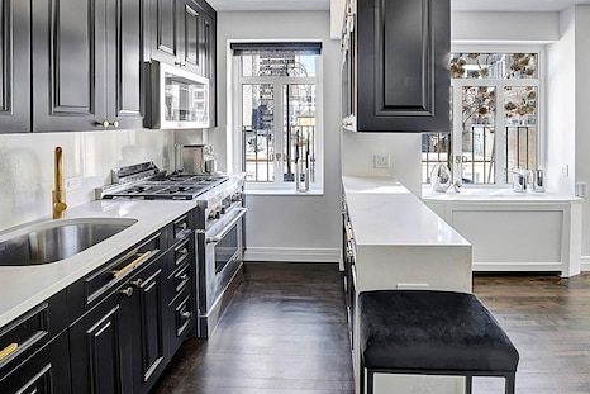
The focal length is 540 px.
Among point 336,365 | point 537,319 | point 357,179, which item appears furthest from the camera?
point 357,179

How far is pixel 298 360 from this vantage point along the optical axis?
317 centimetres

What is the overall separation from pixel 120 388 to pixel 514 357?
1.52 m

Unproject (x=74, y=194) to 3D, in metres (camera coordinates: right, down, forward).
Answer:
(-1.25, -0.02, 3.15)

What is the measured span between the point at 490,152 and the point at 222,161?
2.73 meters

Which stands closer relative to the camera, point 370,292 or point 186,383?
point 370,292

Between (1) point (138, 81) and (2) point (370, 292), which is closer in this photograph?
(2) point (370, 292)

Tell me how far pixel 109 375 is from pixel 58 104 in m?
1.09

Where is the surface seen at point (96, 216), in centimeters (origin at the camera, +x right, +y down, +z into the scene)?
(-98, 9, 275)

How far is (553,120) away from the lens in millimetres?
5196

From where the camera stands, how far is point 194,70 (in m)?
4.31

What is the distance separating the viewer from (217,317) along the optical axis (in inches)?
150

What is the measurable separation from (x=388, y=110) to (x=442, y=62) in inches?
13.0

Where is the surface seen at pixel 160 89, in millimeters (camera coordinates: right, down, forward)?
(-813, -652, 3320)

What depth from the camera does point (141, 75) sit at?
10.4 ft

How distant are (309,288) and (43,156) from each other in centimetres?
245

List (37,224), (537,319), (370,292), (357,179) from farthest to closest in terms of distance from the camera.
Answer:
1. (357,179)
2. (537,319)
3. (37,224)
4. (370,292)

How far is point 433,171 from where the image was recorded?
536 centimetres

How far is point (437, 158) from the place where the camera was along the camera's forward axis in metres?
5.51

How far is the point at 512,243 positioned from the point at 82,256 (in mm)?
4004

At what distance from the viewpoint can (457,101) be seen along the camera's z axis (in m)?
5.39

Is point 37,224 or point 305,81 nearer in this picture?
point 37,224

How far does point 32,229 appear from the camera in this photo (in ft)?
8.19
